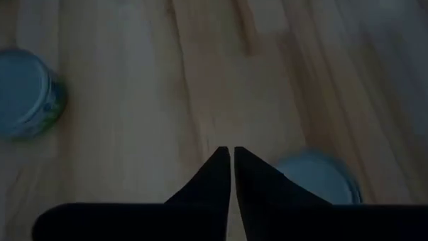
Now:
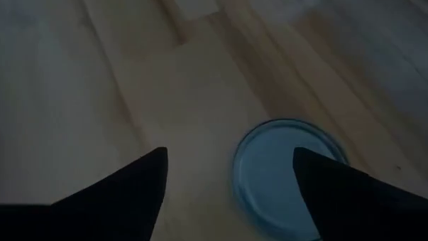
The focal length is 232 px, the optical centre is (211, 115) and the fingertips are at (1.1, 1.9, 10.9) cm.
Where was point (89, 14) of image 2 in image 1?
[175, 10]
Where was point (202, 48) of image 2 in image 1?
[264, 62]
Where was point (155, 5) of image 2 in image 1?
[232, 11]
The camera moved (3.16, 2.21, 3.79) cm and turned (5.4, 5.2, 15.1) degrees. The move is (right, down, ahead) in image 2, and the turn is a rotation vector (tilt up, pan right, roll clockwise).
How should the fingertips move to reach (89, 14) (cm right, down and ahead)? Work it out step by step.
Match in image 1: (175, 10)
Lens distortion: small
Corrected for the turn = (175, 10) rotated by (-5.4, -5.2, -15.1) degrees = (132, 48)
Shift in x = 132 − 89 = 43 px
Pixels from centre = 132 − 211 = -79 px
Depth = (focal length × move right − pixels from centre × move ahead) ÷ shift = (232 × 3.16 − (-79) × 3.79) ÷ 43 = (733.12 − (-299.41)) ÷ 43 = 1032.53 ÷ 43 = 24.0 cm
Right of the camera ≈ -12.7 cm
Down from the camera ≈ -10.6 cm
From the fingertips = (right, down, depth) − fingertips = (-12.7, -10.6, 24.0) − (1.1, 1.9, 10.9) = (-13.8, -12.5, 13.1) cm
Between the fingers? no
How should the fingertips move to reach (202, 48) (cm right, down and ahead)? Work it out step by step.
Match in image 1: (264, 62)
Lens distortion: small
Corrected for the turn = (264, 62) rotated by (-5.4, -5.2, -15.1) degrees = (229, 76)
Shift in y = 76 − 48 = 28 px
Pixels from centre = 76 − 115 = -39 px
Depth = (focal length × move down − pixels from centre × move ahead) ÷ shift = (232 × 2.21 − (-39) × 3.79) ÷ 28 = (512.72 − (-147.81)) ÷ 28 = 660.53 ÷ 28 = 23.6 cm
Right of the camera = (x − centre x) × depth ÷ focal length = (202 − 211) × 23.6 ÷ 232 = -0.9 cm
Down from the camera = (y − centre y) × depth ÷ focal length = (48 − 115) × 23.6 ÷ 232 = -6.8 cm
From the fingertips = (right, down, depth) − fingertips = (-0.9, -6.8, 23.6) − (1.1, 1.9, 10.9) = (-2.0, -8.7, 12.7) cm
Between the fingers? no
